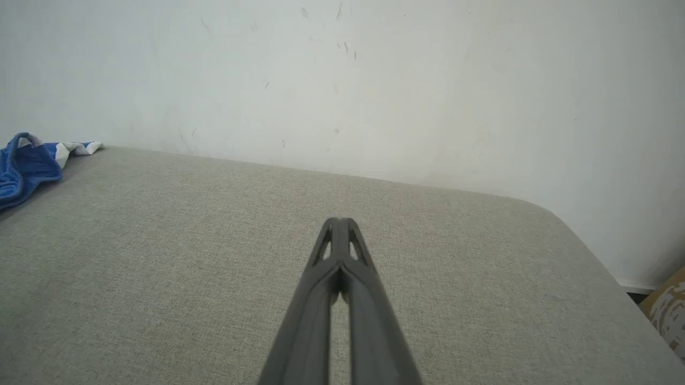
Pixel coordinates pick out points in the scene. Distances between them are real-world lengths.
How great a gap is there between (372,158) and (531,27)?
1.195 feet

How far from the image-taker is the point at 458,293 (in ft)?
0.914

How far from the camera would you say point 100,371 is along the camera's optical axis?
0.646 ft

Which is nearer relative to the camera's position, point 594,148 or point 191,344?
point 191,344

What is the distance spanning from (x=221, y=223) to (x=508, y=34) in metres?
0.541

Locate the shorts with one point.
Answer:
(27, 163)

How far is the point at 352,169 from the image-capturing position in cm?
63.1

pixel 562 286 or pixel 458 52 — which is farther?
pixel 458 52

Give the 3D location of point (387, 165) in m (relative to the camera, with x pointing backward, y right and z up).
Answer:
(-0.611, 0.109, 0.057)

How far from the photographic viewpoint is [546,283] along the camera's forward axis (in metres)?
0.309

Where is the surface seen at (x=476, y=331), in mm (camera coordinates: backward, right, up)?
(-246, 129, -135)

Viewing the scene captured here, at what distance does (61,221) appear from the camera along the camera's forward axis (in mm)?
314

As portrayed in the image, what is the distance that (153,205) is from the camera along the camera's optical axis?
1.154 ft

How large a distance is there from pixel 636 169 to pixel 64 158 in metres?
1.097

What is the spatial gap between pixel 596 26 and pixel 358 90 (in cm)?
40.8

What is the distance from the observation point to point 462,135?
21.42 inches

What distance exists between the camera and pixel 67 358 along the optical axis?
200mm

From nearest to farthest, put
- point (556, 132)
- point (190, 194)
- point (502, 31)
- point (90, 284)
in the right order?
1. point (90, 284)
2. point (190, 194)
3. point (502, 31)
4. point (556, 132)
